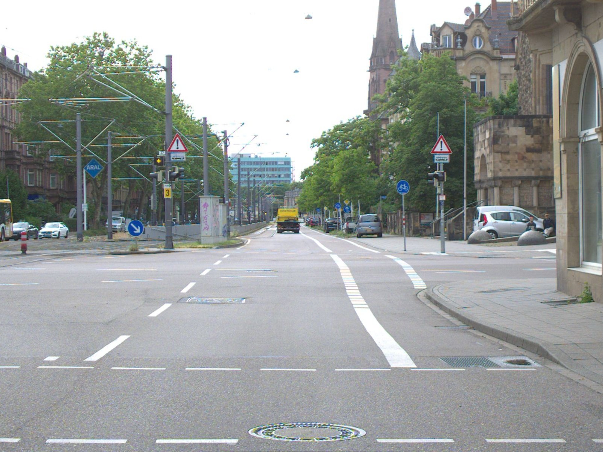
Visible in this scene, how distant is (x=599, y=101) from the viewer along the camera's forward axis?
20836 mm

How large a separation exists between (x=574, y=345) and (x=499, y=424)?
4.76 m

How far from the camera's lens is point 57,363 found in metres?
12.6

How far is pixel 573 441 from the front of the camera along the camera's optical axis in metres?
8.43

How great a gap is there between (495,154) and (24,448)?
69659 mm

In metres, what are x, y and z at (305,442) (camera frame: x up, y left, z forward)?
(-1.39, -0.02, 8.35)

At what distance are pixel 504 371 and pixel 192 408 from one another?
3938mm

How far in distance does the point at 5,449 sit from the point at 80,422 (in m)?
1.13

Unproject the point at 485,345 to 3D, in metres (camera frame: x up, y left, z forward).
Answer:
(-1.39, -2.16, 15.12)

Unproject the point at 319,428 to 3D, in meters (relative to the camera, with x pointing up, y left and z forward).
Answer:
(-1.39, -0.12, 8.94)

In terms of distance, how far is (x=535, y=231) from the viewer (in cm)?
6398

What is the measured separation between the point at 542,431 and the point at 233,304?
13.3 meters

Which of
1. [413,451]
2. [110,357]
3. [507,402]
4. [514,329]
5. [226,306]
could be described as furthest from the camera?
[226,306]

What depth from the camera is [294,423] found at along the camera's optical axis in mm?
9184

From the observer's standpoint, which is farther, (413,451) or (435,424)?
(435,424)

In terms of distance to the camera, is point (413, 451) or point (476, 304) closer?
point (413, 451)

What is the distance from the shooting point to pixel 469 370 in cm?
1246

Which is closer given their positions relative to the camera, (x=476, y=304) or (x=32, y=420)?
(x=32, y=420)

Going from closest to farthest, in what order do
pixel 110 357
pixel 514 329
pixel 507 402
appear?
pixel 507 402, pixel 110 357, pixel 514 329

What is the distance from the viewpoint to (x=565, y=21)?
21.5m

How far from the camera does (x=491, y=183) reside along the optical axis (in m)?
77.0

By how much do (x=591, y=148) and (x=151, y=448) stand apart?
46.8 ft

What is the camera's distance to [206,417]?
9350 mm
